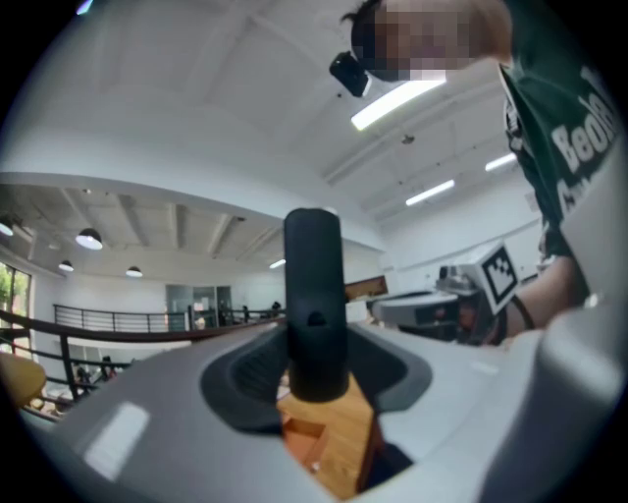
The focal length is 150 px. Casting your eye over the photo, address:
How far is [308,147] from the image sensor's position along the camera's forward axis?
2.38m

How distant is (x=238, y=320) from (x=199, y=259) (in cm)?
355.1

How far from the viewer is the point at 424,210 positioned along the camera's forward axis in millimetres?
4028

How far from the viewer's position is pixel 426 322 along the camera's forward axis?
0.13m

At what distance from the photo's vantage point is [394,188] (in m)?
3.50

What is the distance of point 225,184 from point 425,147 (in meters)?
3.73

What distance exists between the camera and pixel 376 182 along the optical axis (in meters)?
3.30

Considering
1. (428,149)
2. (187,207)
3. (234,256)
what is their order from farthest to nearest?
1. (234,256)
2. (187,207)
3. (428,149)

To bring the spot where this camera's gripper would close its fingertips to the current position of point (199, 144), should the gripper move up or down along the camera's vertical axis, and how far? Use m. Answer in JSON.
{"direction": "up", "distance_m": 1.268}

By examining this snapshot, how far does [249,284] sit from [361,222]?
555.3 cm

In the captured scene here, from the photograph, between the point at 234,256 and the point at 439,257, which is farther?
the point at 234,256

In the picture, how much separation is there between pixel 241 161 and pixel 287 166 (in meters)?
0.84

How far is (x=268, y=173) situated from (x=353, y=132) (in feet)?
5.59

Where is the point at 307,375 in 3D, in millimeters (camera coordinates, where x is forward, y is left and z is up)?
(94, 6, -94)

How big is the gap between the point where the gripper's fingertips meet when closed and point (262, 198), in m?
1.80

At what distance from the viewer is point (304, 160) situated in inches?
104.25

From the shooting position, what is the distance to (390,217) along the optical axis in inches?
173.57

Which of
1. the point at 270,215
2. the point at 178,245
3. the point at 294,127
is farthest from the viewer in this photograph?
the point at 178,245

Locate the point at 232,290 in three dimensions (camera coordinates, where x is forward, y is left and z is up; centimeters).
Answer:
(599.1, 371.0, -167.6)

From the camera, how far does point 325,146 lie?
94.63 inches

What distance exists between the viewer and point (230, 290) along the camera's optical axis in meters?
6.05

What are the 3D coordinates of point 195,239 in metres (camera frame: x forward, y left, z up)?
(4.449, 4.279, 0.486)

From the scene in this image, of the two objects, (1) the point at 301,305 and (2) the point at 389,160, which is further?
(2) the point at 389,160

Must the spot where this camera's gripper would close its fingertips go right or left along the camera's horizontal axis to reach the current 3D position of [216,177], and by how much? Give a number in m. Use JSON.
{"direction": "left", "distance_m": 1.039}

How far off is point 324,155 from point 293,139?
687 mm

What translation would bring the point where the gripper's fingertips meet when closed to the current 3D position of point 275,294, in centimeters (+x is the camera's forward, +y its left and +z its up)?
(694.9, 199.6, -200.7)

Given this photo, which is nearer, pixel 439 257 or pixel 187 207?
pixel 187 207
